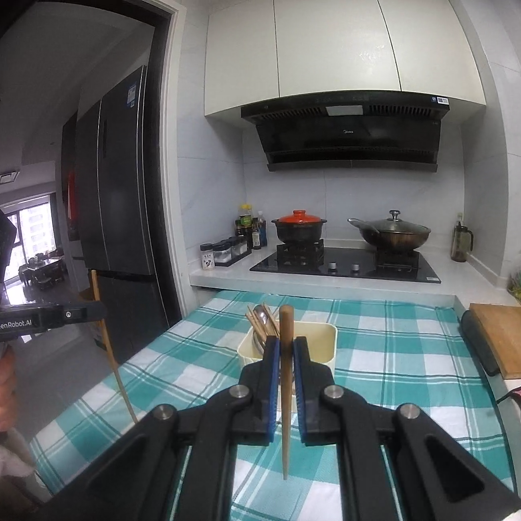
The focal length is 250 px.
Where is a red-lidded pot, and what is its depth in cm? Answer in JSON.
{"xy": [299, 227], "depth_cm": 101.2}
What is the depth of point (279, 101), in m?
0.823
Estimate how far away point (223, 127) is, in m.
1.088
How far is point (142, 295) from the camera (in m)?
1.067
